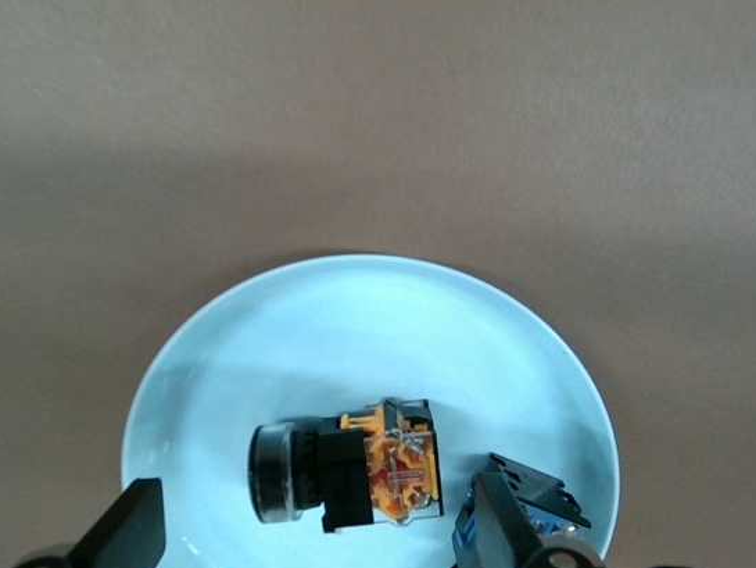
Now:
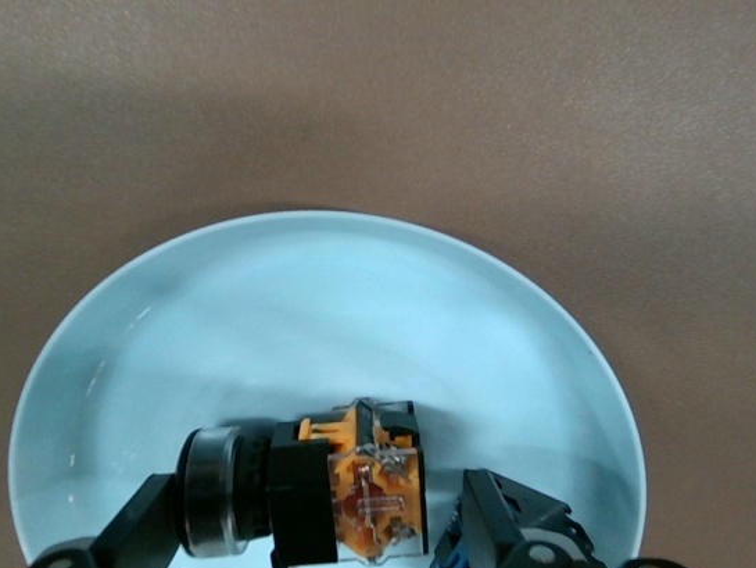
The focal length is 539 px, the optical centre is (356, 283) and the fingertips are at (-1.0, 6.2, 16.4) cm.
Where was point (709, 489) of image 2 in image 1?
[675, 465]
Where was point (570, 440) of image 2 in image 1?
[557, 426]
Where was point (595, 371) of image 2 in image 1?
[572, 370]
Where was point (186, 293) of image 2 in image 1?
[252, 321]
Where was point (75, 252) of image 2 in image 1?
[167, 292]
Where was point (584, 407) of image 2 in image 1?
[567, 400]
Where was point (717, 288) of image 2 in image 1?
[666, 300]
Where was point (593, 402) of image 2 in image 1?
[574, 396]
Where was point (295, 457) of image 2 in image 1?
[338, 442]
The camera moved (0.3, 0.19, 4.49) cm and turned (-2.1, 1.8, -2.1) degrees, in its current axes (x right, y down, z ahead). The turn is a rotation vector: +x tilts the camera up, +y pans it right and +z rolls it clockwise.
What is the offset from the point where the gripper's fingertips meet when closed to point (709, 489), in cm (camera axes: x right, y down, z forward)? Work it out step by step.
In image 1: (675, 465)
Lens distortion: small
Without the rotation = (675, 465) rotated by (2.1, -1.8, 2.1) degrees = (643, 451)
Parallax in x = 643 − 709 = -66 px
Pixels from centre = 643 − 356 = 287 px
Depth = (focal length × move right − pixels from centre × move ahead) / parallax = (539 × 0.3 − 287 × 4.49) / (-66) = (161.7 − 1288.63) / (-66) = -1126.93 / (-66) = 17.1 cm
Right of the camera = (x − centre x) × depth / focal length = (709 − 356) × 17.1 / 539 = 11.2 cm
Down from the camera = (y − centre y) × depth / focal length = (489 − 283) × 17.1 / 539 = 6.5 cm
From the fingertips = (right, down, depth) − fingertips = (11.2, 6.5, 17.1) − (-1.0, 6.2, 16.4) = (12.2, 0.3, 0.7) cm
Would closing now pinch that exact spot? no
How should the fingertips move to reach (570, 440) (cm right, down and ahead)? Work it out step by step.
In image 1: (557, 426)
Lens distortion: small
Without the rotation = (557, 426) rotated by (2.1, -1.8, 2.1) degrees = (531, 410)
Parallax in x = 531 − 570 = -39 px
Pixels from centre = 531 − 356 = 175 px
Depth = (focal length × move right − pixels from centre × move ahead) / parallax = (539 × 0.3 − 175 × 4.49) / (-39) = (161.7 − 785.75) / (-39) = -624.05 / (-39) = 16.0 cm
Right of the camera = (x − centre x) × depth / focal length = (570 − 356) × 16.0 / 539 = 6.4 cm
Down from the camera = (y − centre y) × depth / focal length = (440 − 283) × 16.0 / 539 = 4.7 cm
From the fingertips = (right, down, depth) − fingertips = (6.4, 4.7, 16.0) − (-1.0, 6.2, 16.4) = (7.4, -1.5, -0.4) cm
Would closing now pinch that exact spot? no
